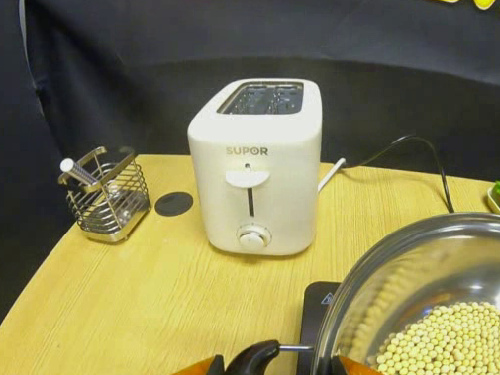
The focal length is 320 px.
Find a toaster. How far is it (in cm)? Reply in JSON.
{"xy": [255, 125], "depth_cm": 24.0}
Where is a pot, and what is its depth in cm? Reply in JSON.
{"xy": [462, 255], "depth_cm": 20.9}
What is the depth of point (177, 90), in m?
0.475
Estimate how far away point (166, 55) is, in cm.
42.8
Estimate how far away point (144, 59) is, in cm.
43.0
